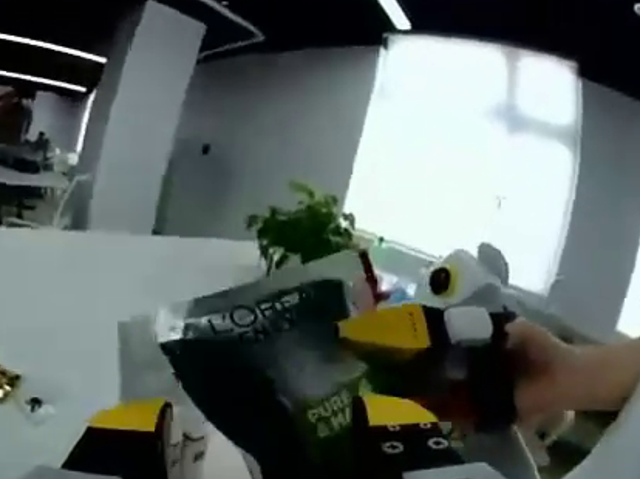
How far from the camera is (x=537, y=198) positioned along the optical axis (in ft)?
6.39

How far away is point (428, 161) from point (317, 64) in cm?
144.3

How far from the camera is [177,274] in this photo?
904mm

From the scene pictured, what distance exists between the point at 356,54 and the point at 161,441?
124.26 inches

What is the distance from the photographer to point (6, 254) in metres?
0.56

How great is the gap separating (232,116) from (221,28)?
1.13m

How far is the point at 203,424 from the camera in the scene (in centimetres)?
25.3

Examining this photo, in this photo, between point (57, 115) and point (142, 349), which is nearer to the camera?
point (142, 349)

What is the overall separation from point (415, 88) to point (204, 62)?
266.9 centimetres

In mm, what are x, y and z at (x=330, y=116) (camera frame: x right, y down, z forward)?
(117, -1089, 2782)

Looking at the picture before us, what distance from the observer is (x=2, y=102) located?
2.29 meters

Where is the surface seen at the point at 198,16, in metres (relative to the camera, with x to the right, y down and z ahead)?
(-1.166, -2.413, 2.723)

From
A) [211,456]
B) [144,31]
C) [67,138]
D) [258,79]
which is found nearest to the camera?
[211,456]

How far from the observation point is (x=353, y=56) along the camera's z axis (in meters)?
2.68

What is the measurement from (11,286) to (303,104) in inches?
112.27

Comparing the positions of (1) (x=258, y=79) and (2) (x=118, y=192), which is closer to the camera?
(2) (x=118, y=192)

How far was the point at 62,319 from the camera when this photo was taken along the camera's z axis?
443mm

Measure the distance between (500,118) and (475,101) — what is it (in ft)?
0.77

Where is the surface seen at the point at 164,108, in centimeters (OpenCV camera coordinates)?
(-142.4, -126.6, 267.7)

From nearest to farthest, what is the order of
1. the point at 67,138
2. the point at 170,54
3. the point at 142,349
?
the point at 142,349
the point at 170,54
the point at 67,138

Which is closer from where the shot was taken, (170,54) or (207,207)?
(170,54)

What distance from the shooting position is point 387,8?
6.227ft

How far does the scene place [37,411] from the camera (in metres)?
0.24
